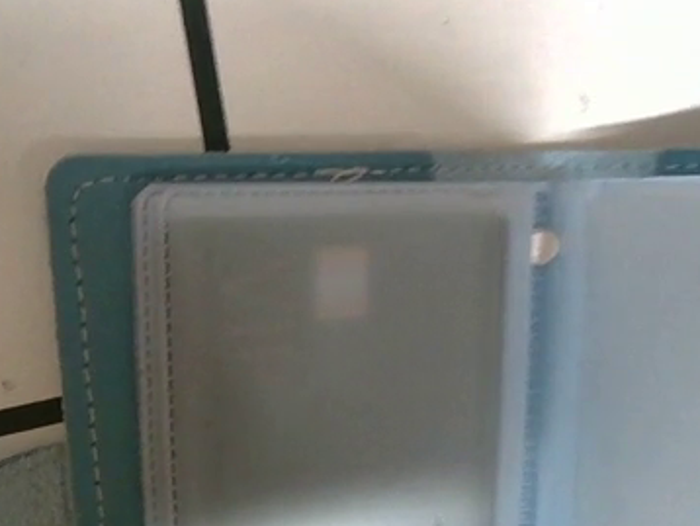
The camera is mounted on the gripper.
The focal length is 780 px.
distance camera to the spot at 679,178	13 cm.
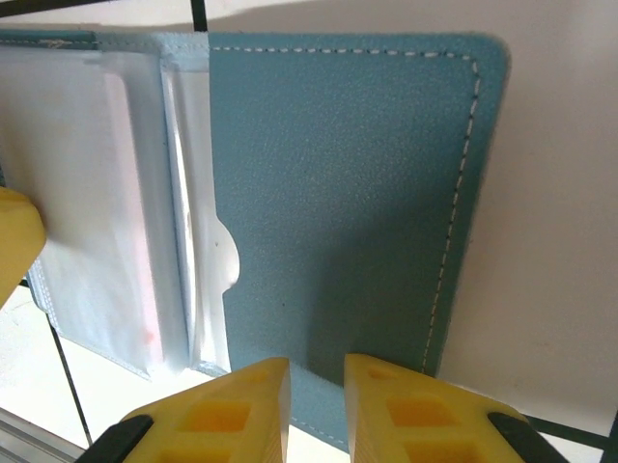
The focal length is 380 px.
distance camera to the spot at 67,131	10 cm.
